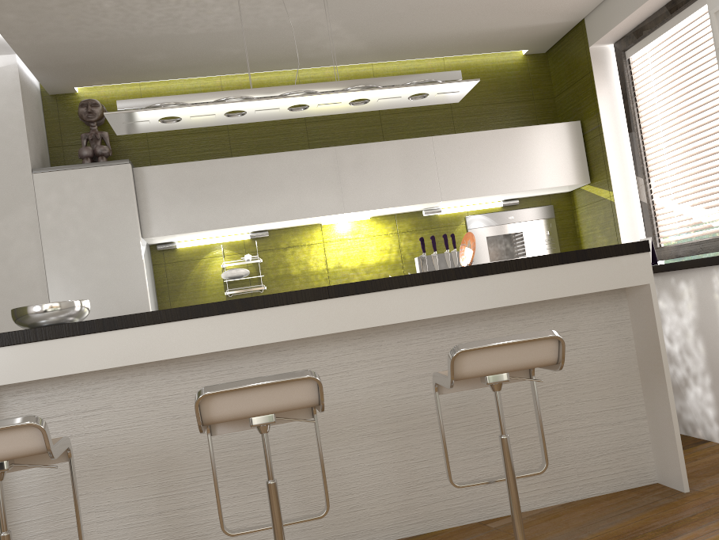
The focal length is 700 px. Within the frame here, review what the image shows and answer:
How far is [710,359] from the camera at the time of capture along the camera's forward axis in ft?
12.4

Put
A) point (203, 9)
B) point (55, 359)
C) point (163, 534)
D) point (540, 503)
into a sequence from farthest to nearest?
point (203, 9), point (540, 503), point (163, 534), point (55, 359)

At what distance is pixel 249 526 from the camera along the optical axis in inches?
116

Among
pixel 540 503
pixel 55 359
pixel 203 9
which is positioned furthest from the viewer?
pixel 203 9

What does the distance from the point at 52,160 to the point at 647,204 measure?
12.4 feet

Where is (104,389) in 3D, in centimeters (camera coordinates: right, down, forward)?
(-105, 49, 290)

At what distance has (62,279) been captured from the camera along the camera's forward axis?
3995mm

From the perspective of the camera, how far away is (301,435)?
3020mm

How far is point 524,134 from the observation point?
469 cm

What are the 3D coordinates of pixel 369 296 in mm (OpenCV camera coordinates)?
(43, 110, 2914)

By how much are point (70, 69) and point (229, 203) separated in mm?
1198

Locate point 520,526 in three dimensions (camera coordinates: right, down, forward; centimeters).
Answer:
(58, 92, 250)

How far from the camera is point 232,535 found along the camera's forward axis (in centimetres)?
250

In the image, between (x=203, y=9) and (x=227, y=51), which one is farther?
(x=227, y=51)

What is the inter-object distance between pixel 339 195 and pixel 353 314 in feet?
5.53

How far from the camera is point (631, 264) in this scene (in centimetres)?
313

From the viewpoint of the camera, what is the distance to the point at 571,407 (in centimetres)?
324

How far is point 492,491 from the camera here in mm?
3145

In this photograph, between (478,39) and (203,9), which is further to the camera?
(478,39)

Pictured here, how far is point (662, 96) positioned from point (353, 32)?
9427mm

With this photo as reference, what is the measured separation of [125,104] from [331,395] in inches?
61.3

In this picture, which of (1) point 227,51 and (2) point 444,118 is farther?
(2) point 444,118

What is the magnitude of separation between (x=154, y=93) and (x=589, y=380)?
3.24m
